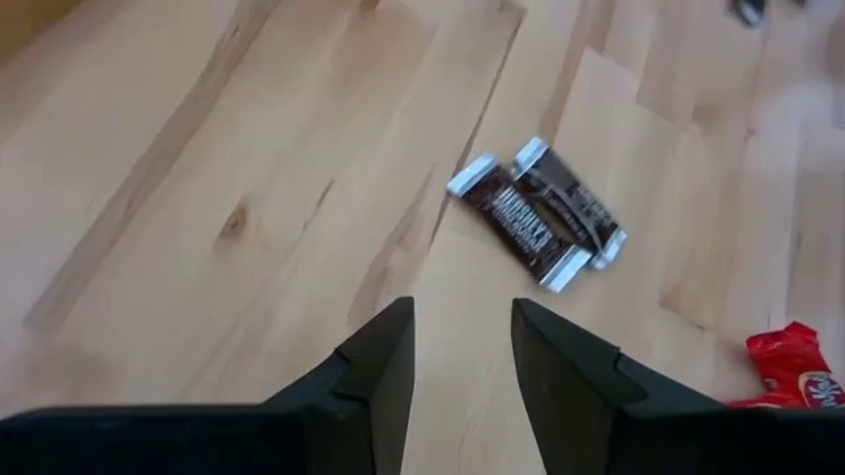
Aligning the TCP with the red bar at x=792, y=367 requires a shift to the right.
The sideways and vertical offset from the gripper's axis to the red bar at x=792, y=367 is 7.4 inches to the right and 3.4 inches down.
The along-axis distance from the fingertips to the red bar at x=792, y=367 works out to 3.7 inches.
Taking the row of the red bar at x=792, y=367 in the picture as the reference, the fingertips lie above it.
